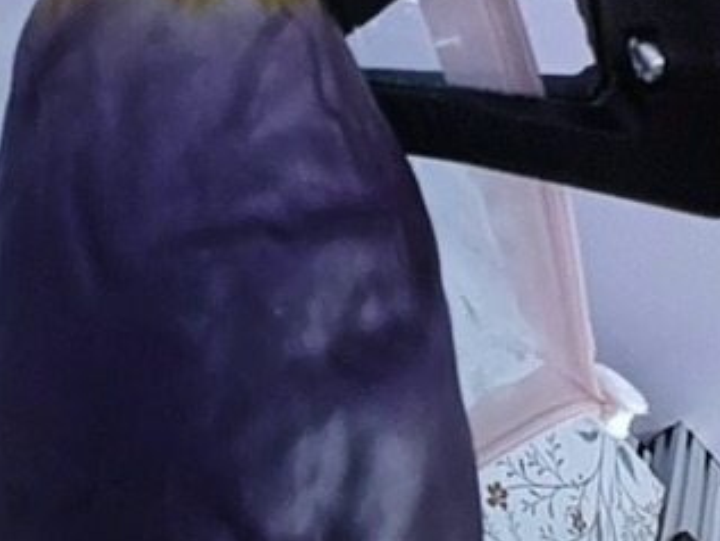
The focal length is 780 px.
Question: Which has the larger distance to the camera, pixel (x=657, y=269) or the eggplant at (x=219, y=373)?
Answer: Pixel (x=657, y=269)

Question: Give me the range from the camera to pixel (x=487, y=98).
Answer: 112 millimetres

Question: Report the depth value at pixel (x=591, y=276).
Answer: 602 millimetres

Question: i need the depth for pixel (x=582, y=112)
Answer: 107 millimetres

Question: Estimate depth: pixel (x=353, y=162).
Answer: 82 millimetres

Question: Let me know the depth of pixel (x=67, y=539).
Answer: 70 millimetres

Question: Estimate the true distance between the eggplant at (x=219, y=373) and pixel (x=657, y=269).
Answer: 563 millimetres

